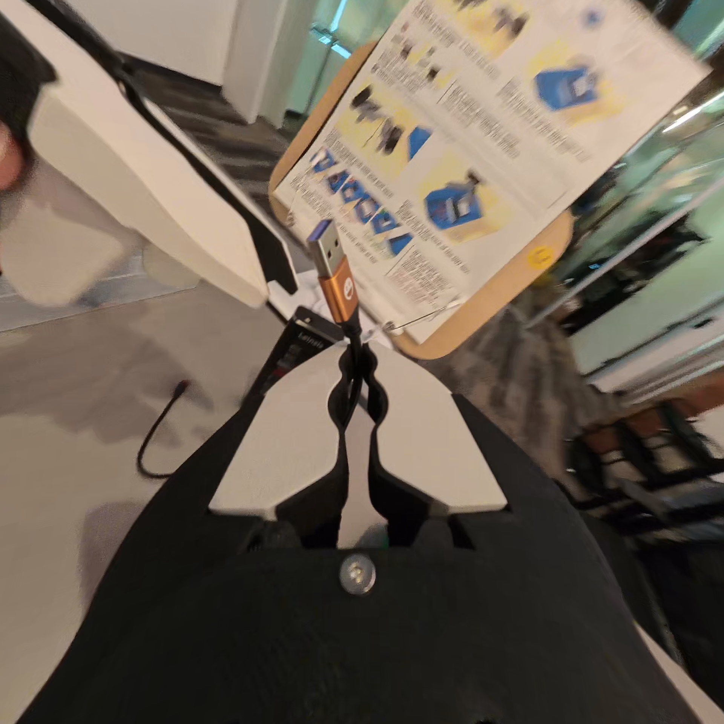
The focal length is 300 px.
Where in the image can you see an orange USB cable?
(337,288)

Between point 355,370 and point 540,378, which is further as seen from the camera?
point 540,378

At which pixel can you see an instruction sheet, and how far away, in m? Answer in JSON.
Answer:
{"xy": [450, 157], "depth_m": 0.344}

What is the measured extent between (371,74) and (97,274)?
1.385ft

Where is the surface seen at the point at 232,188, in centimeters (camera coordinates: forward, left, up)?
(12.7, 5.5, 7.3)

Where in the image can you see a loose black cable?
[142, 451]

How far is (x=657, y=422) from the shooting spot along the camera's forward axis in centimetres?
221.1

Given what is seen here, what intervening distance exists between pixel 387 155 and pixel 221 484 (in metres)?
0.41

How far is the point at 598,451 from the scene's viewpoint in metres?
2.34

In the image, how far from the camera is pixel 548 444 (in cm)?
224.1

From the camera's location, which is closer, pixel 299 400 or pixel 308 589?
pixel 308 589

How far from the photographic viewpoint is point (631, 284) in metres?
3.85

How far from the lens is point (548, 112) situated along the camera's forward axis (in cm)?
31.8

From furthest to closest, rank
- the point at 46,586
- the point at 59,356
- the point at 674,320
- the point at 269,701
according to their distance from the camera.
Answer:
the point at 674,320
the point at 59,356
the point at 46,586
the point at 269,701

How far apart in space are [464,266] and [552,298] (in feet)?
15.90

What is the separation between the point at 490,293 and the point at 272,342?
30.2 cm

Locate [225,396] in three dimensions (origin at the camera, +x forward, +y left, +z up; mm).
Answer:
(363, 163, -41)

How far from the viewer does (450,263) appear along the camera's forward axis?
0.37m

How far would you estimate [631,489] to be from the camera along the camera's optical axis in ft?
3.41

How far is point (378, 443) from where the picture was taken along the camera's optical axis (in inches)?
3.11
